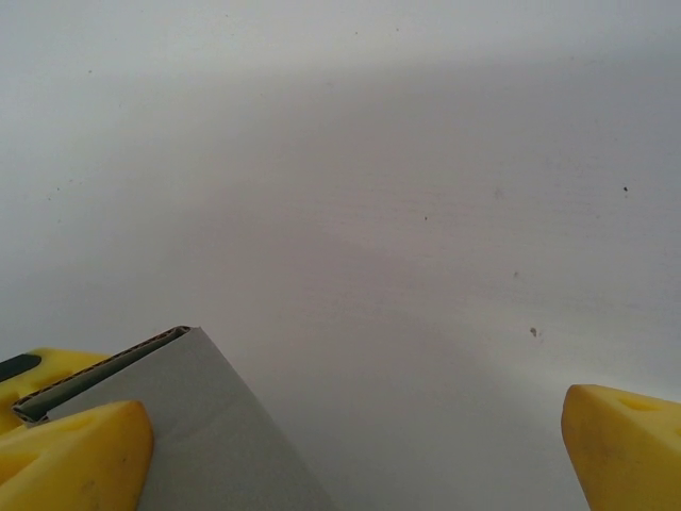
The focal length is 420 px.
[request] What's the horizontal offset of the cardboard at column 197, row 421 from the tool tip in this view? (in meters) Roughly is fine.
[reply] 0.04 meters to the left
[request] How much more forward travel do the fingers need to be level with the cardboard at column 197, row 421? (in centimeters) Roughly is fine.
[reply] About 1 centimeter
